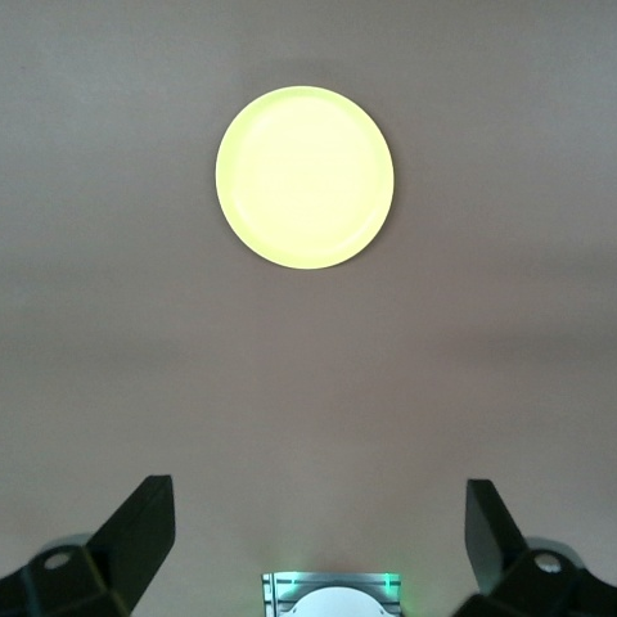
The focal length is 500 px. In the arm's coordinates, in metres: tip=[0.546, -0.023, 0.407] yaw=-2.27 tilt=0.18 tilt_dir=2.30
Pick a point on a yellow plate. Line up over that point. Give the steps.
Yellow plate: at (305, 179)
Going straight down, the gripper lands at: (353, 259)
Offset right in the picture ≈ -0.050 m
Offset up in the picture ≈ 0.087 m
Picture right, in the arm's axes = (cos(yaw), sin(yaw)) = (cos(-2.27), sin(-2.27)) = (-0.644, -0.765)
Picture up, in the arm's axes = (-sin(yaw), cos(yaw)) = (0.765, -0.644)
Move = offset right · picture right + offset up · picture up = -0.050 · (-0.644, -0.765) + 0.087 · (0.765, -0.644) = (0.099, -0.018) m
Target = tip + move = (0.546, -0.023) + (0.099, -0.018) = (0.645, -0.041) m
Distance to move = √(0.099² + (-0.018)²) = 0.101 m
Lined up before moving (within 0.02 m)? 0.101 ≥ 0.02, so no
